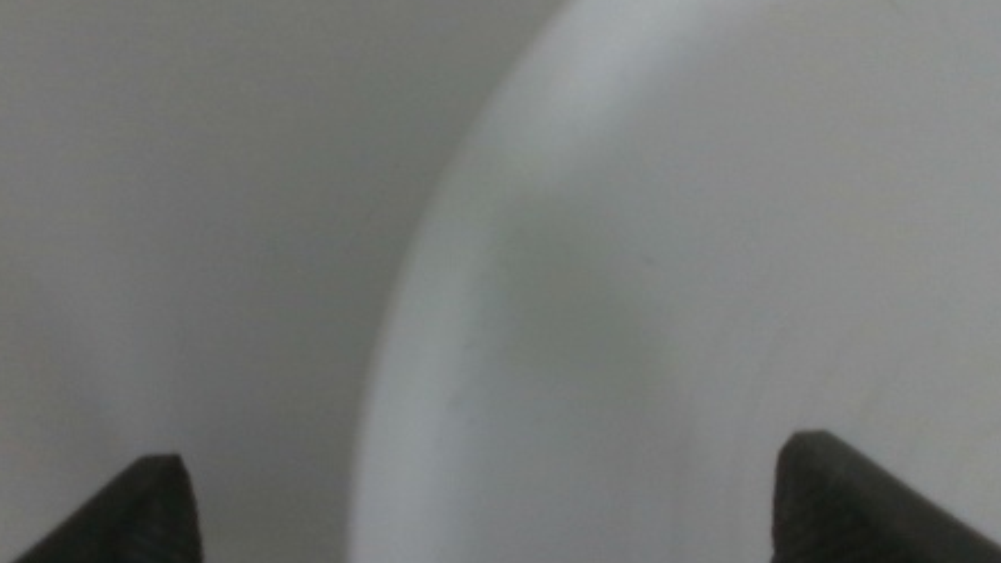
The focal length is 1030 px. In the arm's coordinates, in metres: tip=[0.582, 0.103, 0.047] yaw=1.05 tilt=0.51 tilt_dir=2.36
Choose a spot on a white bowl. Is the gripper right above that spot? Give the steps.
White bowl: at (802, 241)
Spot straight below the gripper: (460, 504)
Offset right in the image ≈ 0.055 m
Offset up in the image ≈ 0.039 m
Image right, in the arm's axes = (cos(yaw), sin(yaw)) = (cos(1.05), sin(1.05)) = (0.498, 0.867)
Image up, in the arm's axes = (-sin(yaw), cos(yaw)) = (-0.867, 0.498)
Move = offset right × image right + offset up × image up = 0.055 × (0.498, 0.867) + 0.039 × (-0.867, 0.498) = (-0.006, 0.067) m
Target = tip + move = (0.582, 0.103) + (-0.006, 0.067) = (0.576, 0.170) m
Distance to move = √((-0.006)² + 0.067²) = 0.067 m
Lined up (within 0.02 m)? 0.067 ≥ 0.02, so no
